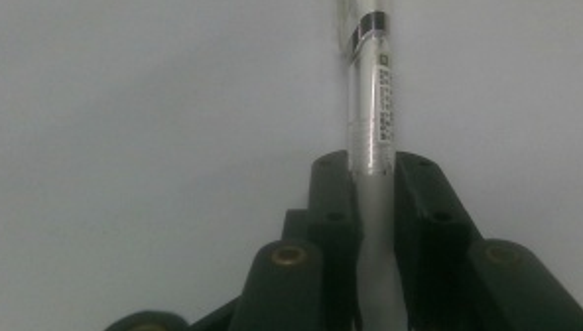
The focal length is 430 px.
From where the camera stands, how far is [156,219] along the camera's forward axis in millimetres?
112

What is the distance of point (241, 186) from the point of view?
0.112 meters

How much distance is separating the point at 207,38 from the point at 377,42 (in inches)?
1.93

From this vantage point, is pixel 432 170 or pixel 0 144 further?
pixel 0 144

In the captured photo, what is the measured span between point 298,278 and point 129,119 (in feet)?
0.250

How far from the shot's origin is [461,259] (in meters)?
0.069

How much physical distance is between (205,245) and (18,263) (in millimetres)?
46

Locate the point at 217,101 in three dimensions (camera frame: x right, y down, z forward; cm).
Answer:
(-2.0, -1.7, 11.7)

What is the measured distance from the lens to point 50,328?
0.108m

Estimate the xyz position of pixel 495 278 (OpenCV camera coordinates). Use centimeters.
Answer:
(3.0, 1.7, 6.0)

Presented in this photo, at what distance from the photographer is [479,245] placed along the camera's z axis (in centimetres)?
6.8

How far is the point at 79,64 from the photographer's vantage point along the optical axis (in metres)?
0.121

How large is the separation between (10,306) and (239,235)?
0.057 meters

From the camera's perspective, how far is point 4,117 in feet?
0.392

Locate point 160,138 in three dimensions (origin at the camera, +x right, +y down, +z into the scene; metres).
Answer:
(-0.034, -0.007, 0.116)

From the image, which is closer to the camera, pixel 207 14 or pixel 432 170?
pixel 432 170

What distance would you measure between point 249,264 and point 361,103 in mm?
49

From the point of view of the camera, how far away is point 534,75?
0.114 meters

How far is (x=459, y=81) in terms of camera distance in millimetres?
115

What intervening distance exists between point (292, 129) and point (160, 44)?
0.044m

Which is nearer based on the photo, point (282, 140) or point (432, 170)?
point (432, 170)
